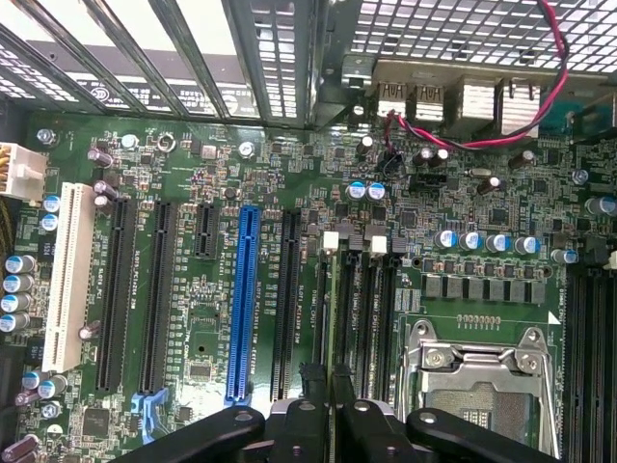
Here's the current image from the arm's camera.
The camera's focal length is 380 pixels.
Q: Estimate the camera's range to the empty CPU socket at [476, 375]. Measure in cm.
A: 17.8
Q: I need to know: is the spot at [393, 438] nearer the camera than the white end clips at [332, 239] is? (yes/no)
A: Yes.
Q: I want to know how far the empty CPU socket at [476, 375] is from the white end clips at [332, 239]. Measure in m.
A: 0.095
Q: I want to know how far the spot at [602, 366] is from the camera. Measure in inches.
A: 7.3
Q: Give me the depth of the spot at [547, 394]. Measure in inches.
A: 7.2
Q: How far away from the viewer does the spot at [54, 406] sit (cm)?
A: 17.8
